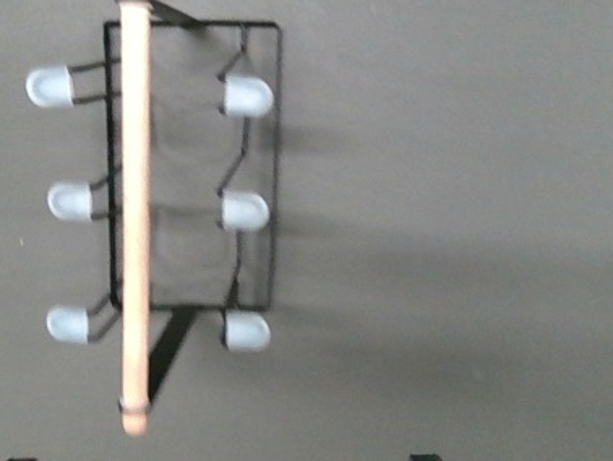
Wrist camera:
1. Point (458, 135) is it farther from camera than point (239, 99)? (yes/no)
yes
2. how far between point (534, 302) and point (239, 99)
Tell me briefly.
Straight line: 317 millimetres.
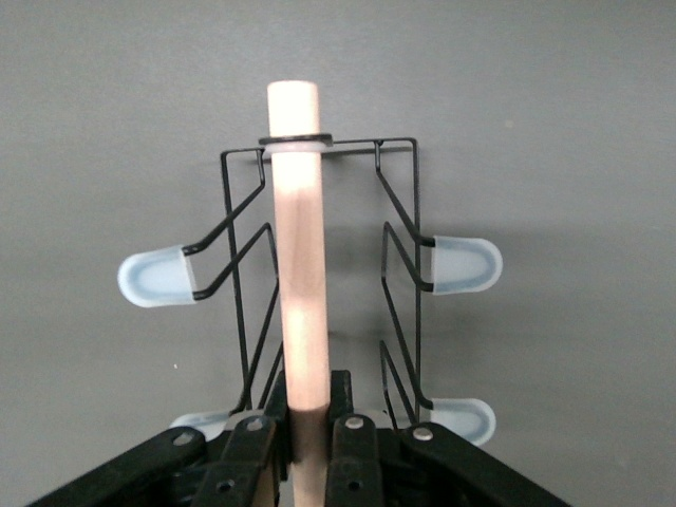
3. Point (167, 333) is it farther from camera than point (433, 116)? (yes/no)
yes
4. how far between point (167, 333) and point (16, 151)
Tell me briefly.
Straight line: 186 millimetres.
